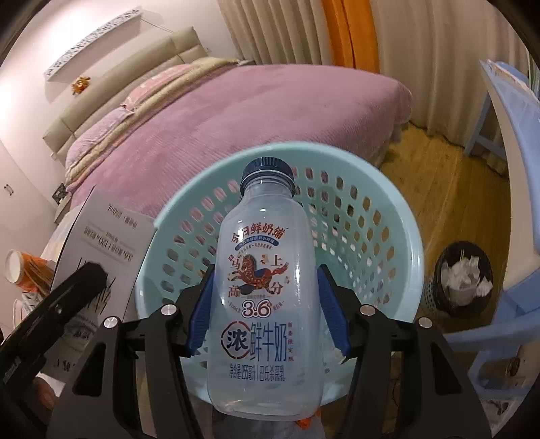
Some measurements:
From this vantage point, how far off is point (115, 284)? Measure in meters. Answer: 0.097
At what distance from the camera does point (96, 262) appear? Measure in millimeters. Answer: 92
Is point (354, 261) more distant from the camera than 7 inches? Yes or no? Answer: yes
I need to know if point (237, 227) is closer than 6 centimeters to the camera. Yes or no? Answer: no
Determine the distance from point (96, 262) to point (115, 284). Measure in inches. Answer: 0.7
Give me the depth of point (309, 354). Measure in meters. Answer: 0.077
